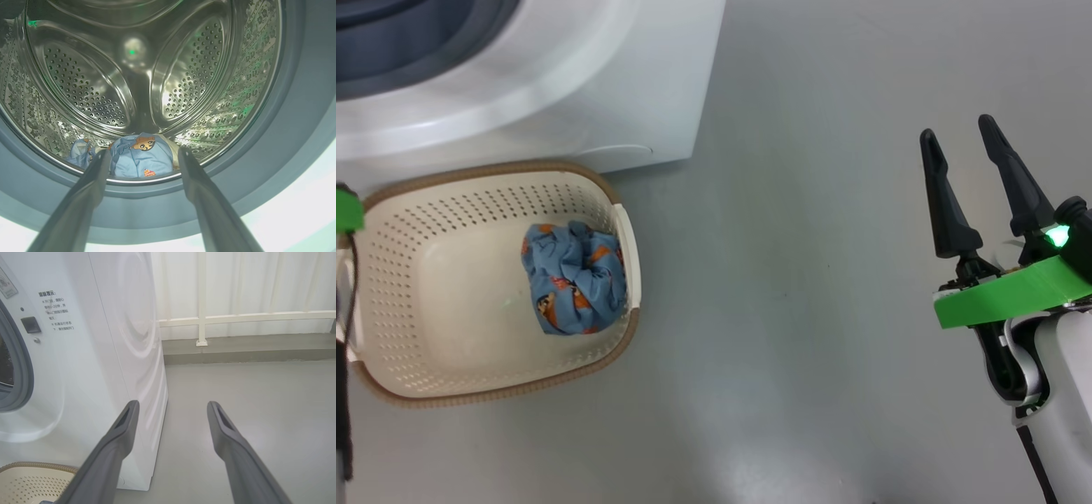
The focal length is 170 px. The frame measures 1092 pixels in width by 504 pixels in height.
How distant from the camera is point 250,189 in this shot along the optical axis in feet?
0.62

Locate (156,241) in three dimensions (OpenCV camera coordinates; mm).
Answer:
(-12, 125, 189)

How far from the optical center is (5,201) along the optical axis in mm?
128

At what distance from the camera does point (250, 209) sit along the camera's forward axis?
0.18 metres

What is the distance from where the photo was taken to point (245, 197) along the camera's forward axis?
0.617 feet

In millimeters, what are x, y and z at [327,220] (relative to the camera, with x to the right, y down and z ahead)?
(162, 96, 189)

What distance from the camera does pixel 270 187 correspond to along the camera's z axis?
0.18 meters

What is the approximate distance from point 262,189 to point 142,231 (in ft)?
0.44

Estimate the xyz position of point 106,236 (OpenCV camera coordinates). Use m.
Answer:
(-0.066, 0.119, 0.182)

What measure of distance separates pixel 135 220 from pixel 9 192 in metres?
0.13

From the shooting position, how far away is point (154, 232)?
198 mm

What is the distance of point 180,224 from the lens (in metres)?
0.21

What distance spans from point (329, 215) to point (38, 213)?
28.5 cm

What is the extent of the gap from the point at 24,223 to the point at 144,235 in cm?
11.8

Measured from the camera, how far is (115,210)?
20.6 cm

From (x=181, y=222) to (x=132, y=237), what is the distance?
2.31 inches

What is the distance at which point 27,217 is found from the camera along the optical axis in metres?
0.14
